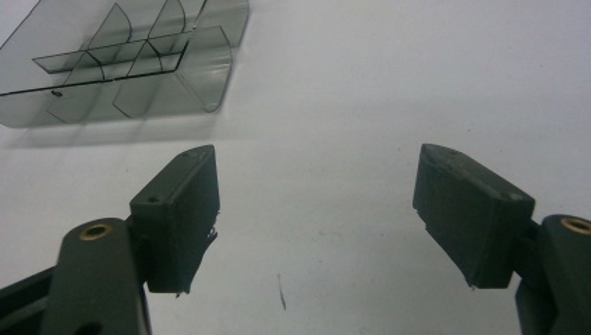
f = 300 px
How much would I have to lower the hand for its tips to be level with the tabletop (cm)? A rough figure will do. 4 centimetres
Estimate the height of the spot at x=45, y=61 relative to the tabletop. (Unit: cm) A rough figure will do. 2 centimetres
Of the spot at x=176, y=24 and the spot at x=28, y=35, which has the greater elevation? the spot at x=28, y=35
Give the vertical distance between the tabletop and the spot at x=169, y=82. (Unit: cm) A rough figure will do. 4 centimetres
